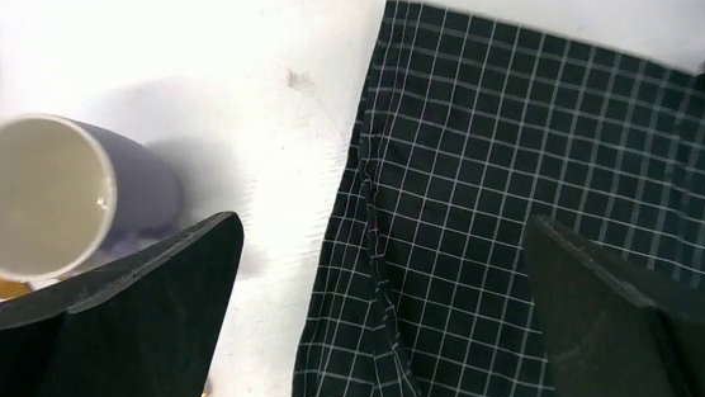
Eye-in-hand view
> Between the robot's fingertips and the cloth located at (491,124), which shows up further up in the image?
The cloth located at (491,124).
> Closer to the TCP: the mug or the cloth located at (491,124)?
The cloth.
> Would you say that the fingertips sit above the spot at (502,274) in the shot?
Yes.
